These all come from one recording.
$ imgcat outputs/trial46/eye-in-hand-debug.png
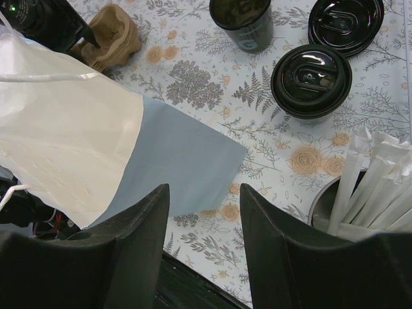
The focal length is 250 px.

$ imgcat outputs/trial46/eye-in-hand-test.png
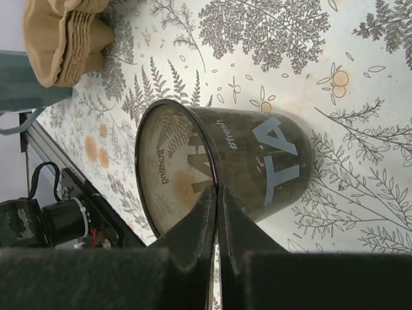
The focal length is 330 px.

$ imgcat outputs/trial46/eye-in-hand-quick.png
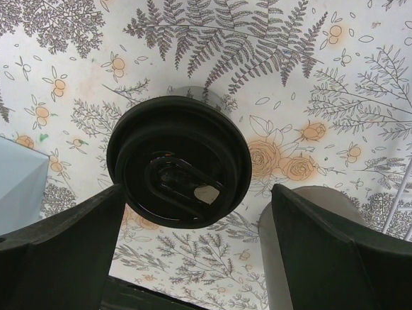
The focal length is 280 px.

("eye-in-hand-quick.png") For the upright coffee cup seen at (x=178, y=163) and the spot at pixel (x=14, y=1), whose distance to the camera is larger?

the spot at pixel (x=14, y=1)

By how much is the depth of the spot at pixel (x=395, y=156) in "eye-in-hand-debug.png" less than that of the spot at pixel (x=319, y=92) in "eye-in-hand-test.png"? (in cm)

5.4 cm

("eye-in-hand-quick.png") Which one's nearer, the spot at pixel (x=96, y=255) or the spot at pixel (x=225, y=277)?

the spot at pixel (x=96, y=255)

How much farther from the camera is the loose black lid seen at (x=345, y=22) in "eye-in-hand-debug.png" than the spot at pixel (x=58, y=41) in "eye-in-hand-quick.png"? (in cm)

10.8 cm

